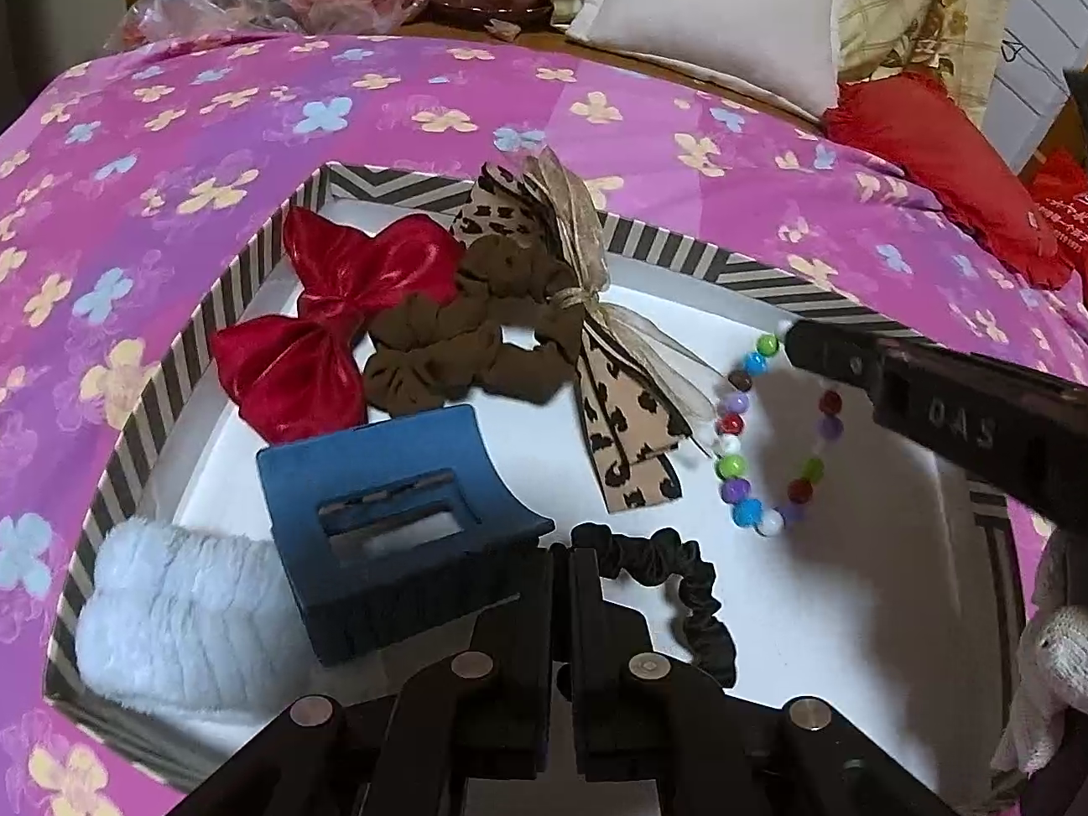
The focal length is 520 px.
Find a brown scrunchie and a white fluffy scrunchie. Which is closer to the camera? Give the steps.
Brown scrunchie: pixel (435, 350), depth ≈ 16.6 cm
White fluffy scrunchie: pixel (188, 623), depth ≈ 9.0 cm
Depths: 9.0 < 16.6
Answer: white fluffy scrunchie
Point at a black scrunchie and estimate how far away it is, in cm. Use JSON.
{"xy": [649, 558], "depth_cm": 15.2}
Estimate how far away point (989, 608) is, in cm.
16.1
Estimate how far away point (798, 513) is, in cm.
18.5
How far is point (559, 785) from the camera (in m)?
0.12
